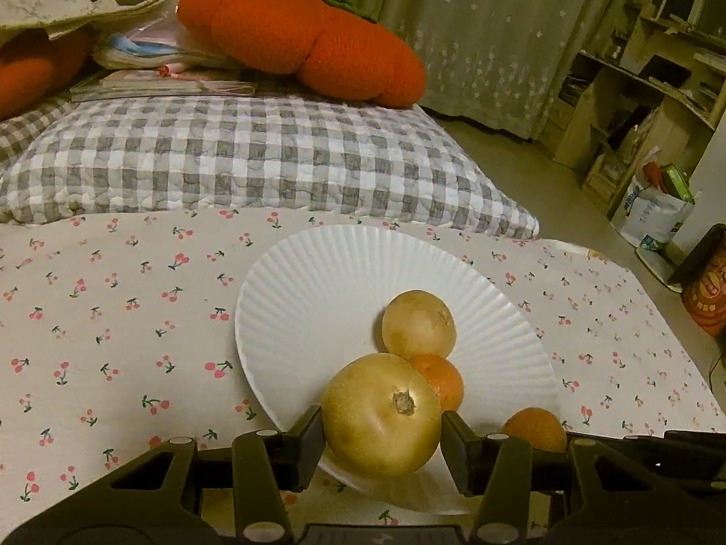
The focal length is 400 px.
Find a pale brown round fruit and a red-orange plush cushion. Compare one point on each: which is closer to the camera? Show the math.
Pale brown round fruit: at (380, 407), depth ~ 13.5 cm
Red-orange plush cushion: at (274, 27), depth ~ 31.8 cm
Compare the depths: 13.5 < 31.8
Closer: pale brown round fruit
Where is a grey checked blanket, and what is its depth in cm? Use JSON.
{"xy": [167, 152], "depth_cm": 29.0}
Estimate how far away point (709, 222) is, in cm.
121.0
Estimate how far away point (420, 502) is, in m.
0.159
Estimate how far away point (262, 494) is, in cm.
7.2
